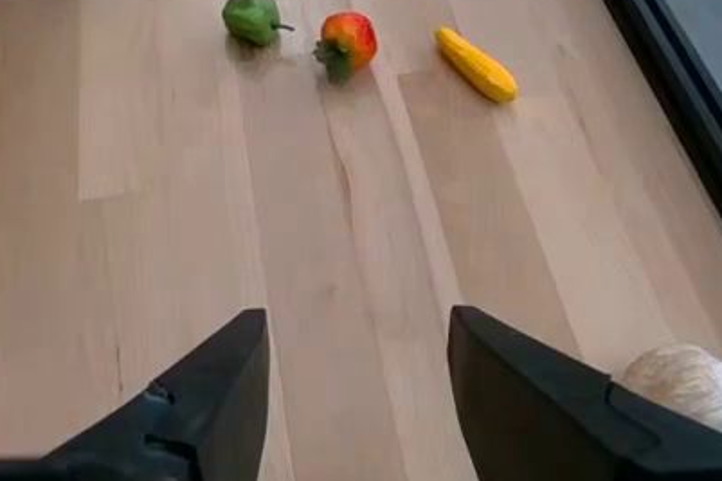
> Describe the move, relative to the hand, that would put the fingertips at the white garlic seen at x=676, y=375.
14 centimeters right, 8 centimeters down, 11 centimeters forward
